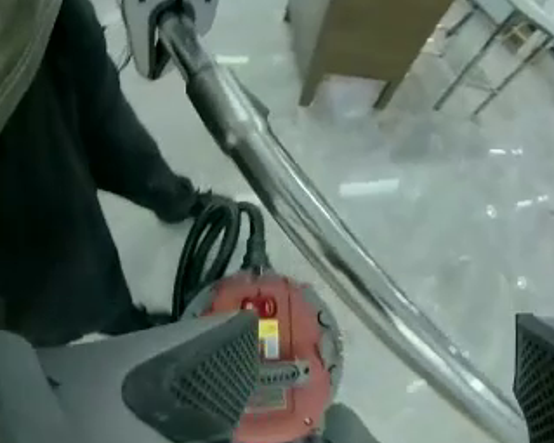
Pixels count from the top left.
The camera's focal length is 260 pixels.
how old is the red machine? can't tell from the photo
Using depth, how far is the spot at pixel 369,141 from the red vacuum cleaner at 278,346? Straight line: 100.3 centimeters.
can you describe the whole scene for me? the camera looks down past dark gripper jaws at a red, rounded machine with a black cable or hose and a long curved metal tube. someone in dark trousers stands on the left. the floor is pale and shiny with light reflections, and there are wooden furniture legs and some metal legs near the top.
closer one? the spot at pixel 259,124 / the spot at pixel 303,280 The spot at pixel 259,124 is closer to the camera.
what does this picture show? a gripper's view looking down at a red canister machine that looks like a vacuum cleaner, with a shiny metal tube crossing in front of a glossy pale floor.
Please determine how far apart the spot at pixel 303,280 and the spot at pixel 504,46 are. About 379.1 centimeters apart.
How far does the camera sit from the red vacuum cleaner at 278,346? About 40.7 centimeters.
